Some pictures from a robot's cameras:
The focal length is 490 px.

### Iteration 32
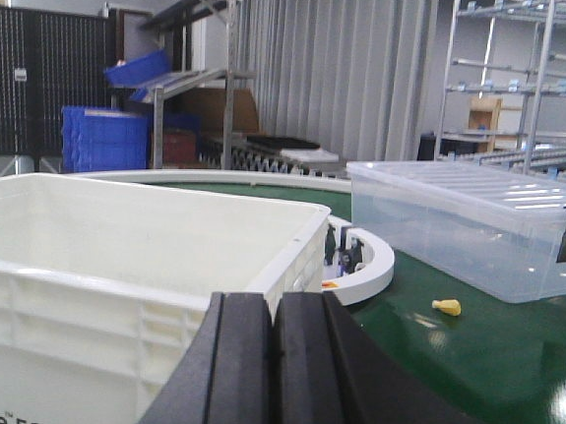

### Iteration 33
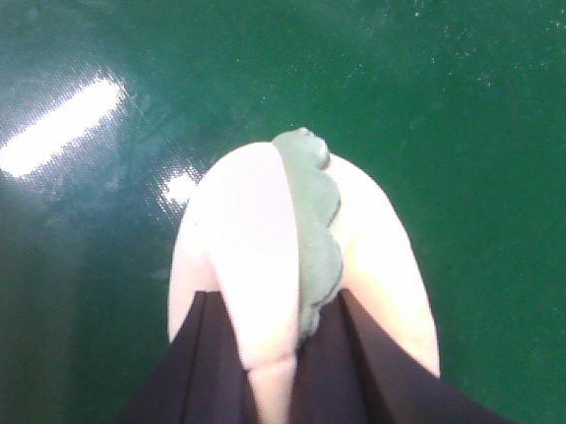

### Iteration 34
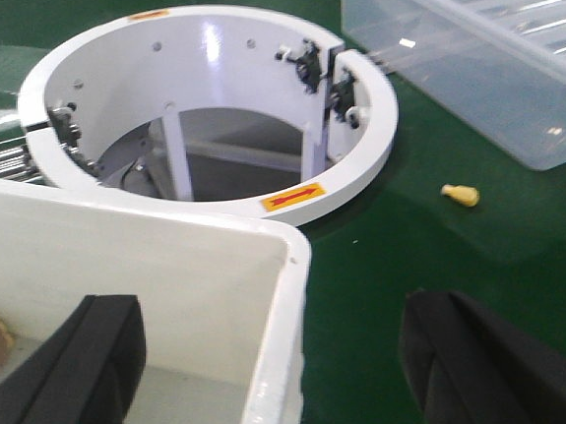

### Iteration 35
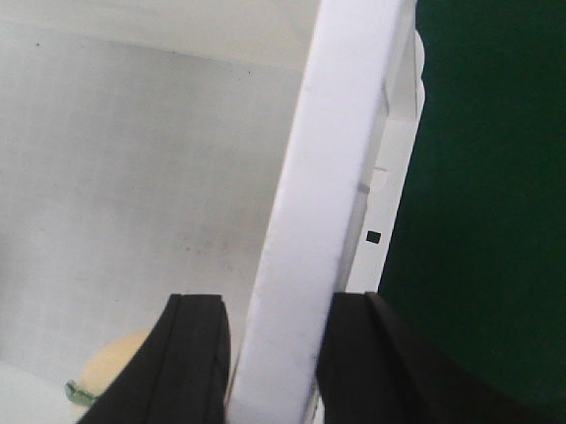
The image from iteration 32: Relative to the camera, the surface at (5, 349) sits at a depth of 31.2cm.
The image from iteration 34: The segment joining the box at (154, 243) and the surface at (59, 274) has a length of 11.4cm.
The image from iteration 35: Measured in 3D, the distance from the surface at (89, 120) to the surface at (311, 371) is 32.7cm.
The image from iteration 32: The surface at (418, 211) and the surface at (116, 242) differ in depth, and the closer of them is the surface at (116, 242).
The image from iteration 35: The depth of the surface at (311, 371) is 9.4cm.
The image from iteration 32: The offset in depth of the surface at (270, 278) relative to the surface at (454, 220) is -65.7cm.
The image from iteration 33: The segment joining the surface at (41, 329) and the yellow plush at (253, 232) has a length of 13.1cm.
